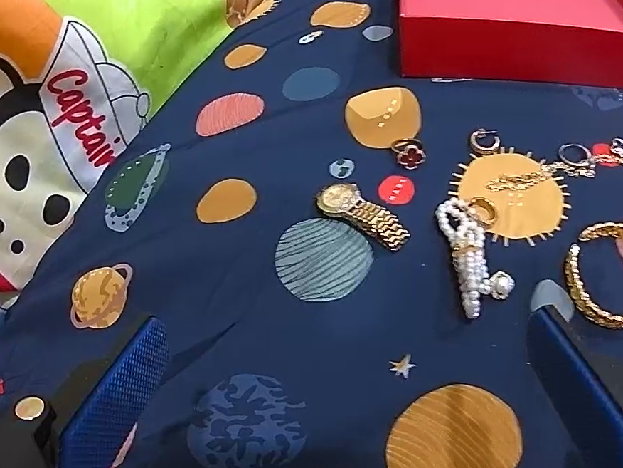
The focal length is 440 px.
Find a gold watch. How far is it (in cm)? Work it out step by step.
Position in the image: (341, 201)
Endpoints: (322, 190), (408, 236)
Size in pixels = √((408 − 322)² + (236 − 190)²) = 98 px
Real size ≈ 5.2 cm
Depth = focal length × real size / size in pixels = 440 × 5.2 / 98 = 23.3 cm
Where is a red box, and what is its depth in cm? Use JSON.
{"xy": [491, 2], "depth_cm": 36.8}
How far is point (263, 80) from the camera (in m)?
0.319
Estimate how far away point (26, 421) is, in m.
0.057
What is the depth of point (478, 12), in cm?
35.5
